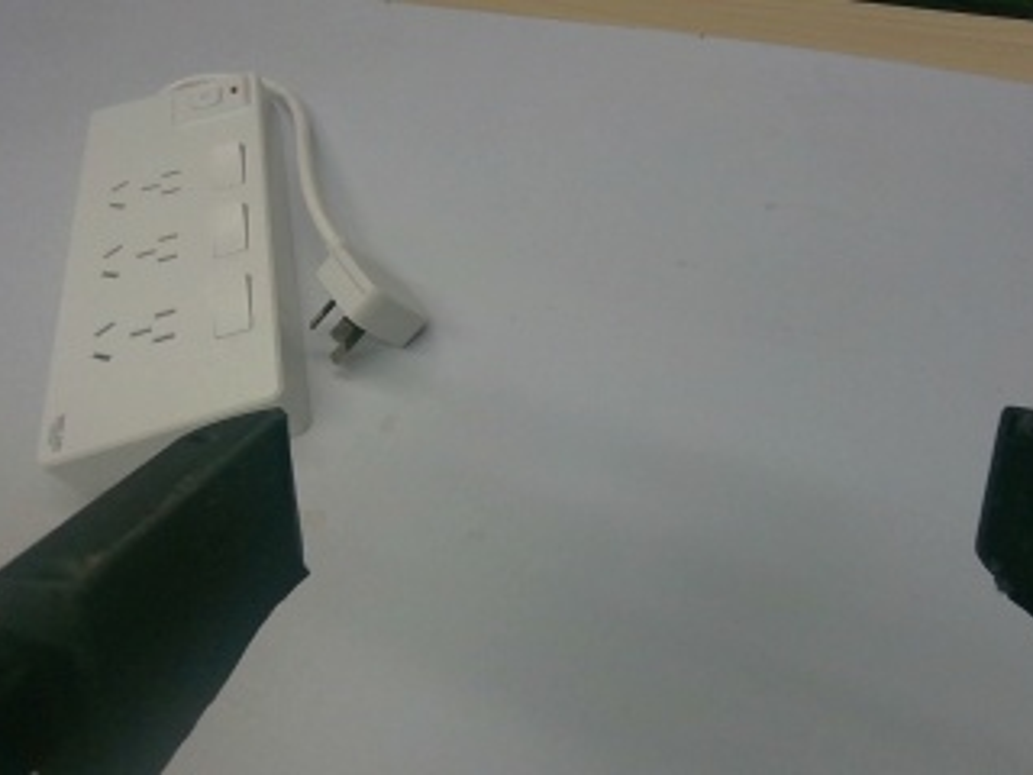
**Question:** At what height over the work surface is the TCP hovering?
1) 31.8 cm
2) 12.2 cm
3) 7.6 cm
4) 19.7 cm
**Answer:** 2

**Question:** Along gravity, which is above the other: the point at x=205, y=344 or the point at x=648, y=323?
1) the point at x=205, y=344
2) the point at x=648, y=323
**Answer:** 1

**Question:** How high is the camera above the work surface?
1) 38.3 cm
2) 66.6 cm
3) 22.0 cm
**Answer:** 3

